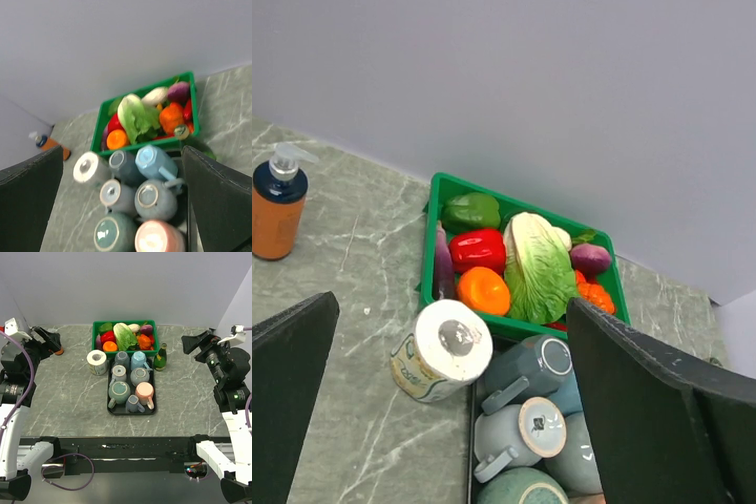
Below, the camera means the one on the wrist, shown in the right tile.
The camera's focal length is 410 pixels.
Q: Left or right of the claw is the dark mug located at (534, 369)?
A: right
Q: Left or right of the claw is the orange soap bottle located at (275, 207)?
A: left
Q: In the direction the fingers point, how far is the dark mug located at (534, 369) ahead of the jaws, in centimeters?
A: 13 cm
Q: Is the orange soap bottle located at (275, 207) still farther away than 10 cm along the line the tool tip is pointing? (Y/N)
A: Y
